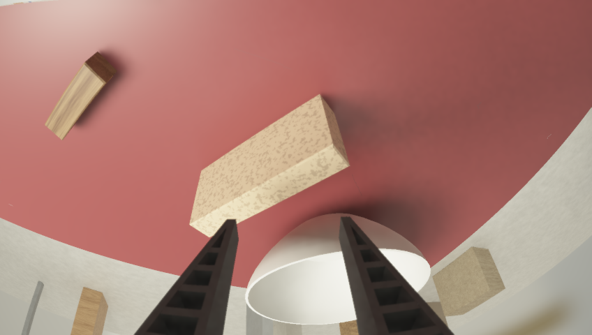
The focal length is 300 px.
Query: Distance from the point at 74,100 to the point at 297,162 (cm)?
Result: 13 centimeters
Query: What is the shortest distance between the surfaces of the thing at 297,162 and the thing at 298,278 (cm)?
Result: 4 centimeters
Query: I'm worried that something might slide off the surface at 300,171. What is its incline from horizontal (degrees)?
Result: 0 degrees
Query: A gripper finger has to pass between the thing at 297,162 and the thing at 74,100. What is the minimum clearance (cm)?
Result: 9 centimeters
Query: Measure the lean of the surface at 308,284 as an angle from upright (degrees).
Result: 38 degrees
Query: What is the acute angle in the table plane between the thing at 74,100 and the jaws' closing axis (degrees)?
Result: 34 degrees
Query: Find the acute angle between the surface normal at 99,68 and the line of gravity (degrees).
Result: 90 degrees
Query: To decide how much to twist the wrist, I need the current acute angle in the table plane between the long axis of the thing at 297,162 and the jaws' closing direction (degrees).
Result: 35 degrees
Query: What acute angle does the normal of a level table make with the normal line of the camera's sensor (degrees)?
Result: 43 degrees
